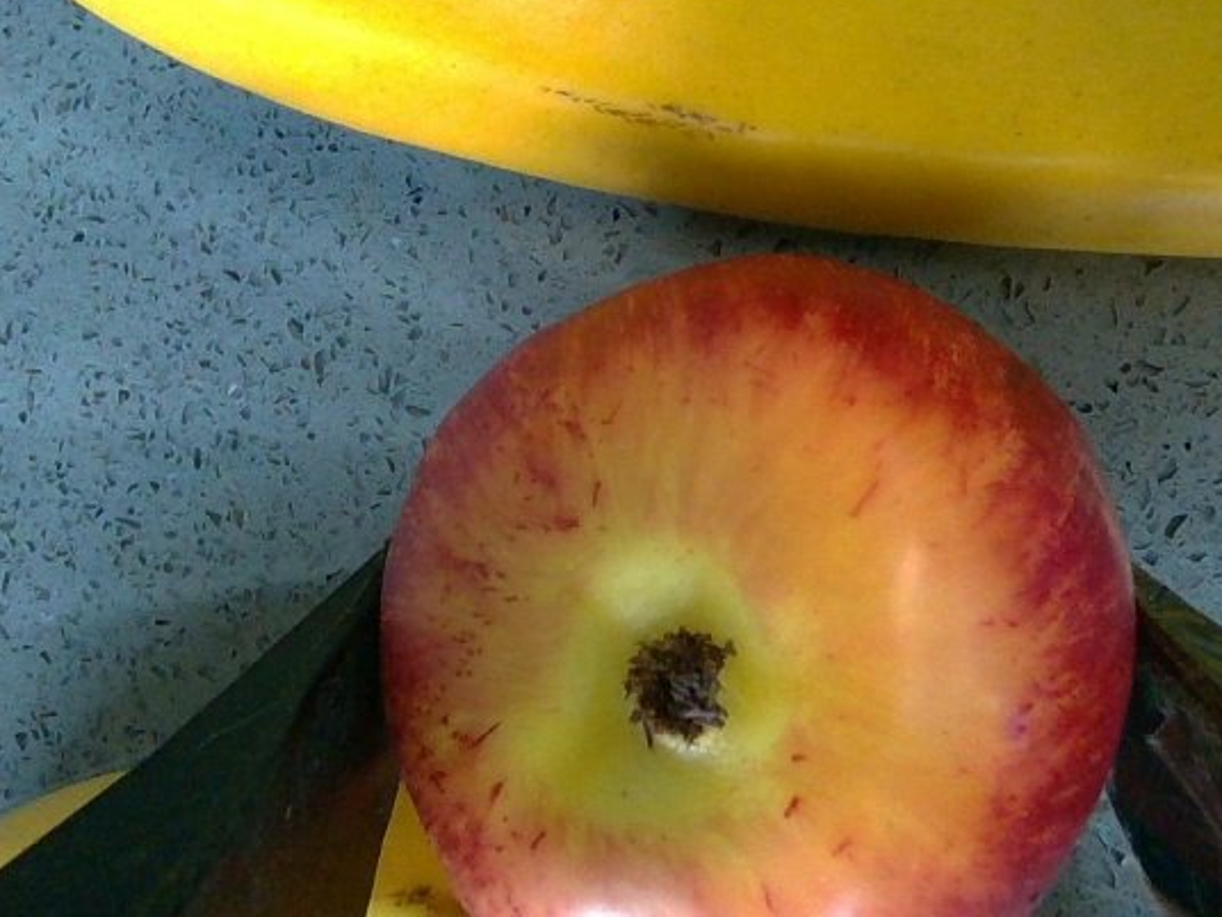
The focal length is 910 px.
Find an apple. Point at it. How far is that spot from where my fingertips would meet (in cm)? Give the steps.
Where the fingertips would meet: at (733, 575), depth: about 10.2 cm
Apple: at (760, 601), depth: about 6.6 cm
Ahead = object depth - fingertip depth = 6.6 - 10.2 = -3.6 cm
Right of the fingertips: about -0.1 cm
Down from the fingertips: about -0.6 cm
Straight-line distance = sqrt(ahead^2 + right^2 + down^2) = sqrt((-3.6)^2 + (-0.1)^2 + (-0.6)^2) = 3.7 cm
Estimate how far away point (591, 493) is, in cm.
6.9
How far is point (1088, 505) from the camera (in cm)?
7.2
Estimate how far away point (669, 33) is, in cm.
9.9
